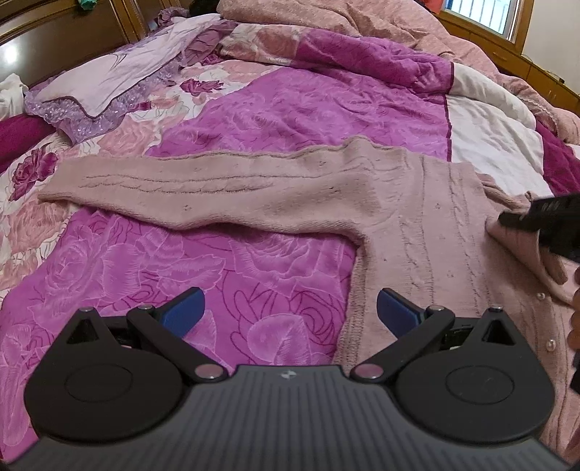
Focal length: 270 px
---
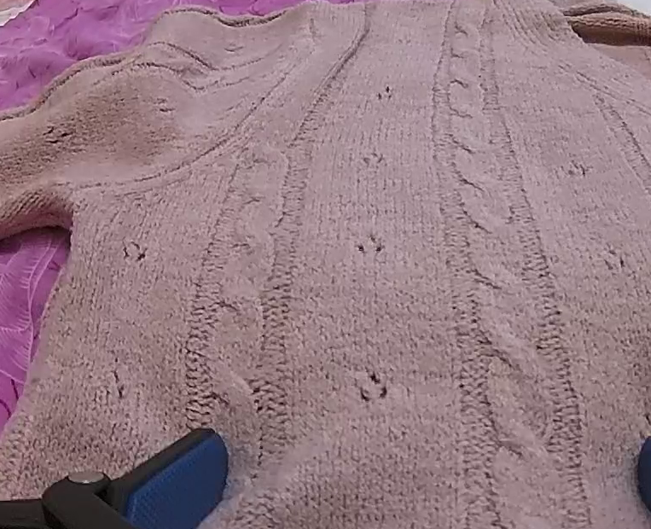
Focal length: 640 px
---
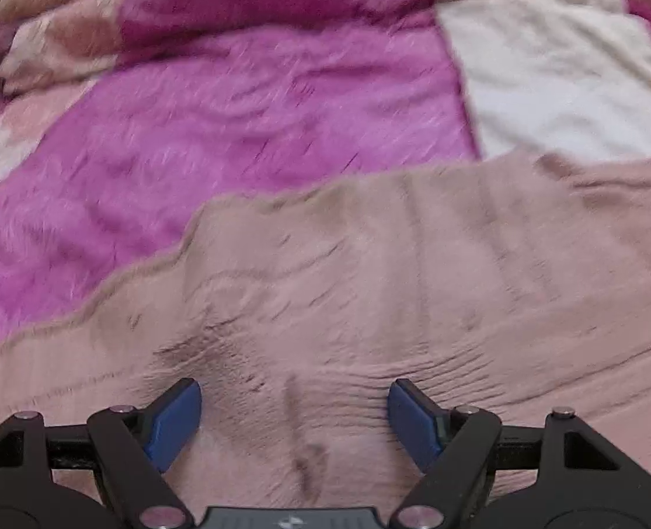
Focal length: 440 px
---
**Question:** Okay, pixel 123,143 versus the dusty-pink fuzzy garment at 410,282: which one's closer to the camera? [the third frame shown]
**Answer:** Going with the dusty-pink fuzzy garment at 410,282.

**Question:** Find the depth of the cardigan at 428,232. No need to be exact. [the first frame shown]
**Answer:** 26 cm, roughly.

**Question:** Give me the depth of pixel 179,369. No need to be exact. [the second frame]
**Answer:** Depth: 16 cm.

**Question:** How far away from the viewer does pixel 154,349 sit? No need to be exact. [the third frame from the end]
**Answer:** 7 cm from the camera.

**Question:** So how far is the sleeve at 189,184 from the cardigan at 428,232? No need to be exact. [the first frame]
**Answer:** Roughly 26 cm.

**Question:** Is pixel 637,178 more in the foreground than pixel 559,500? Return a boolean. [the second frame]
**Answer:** false

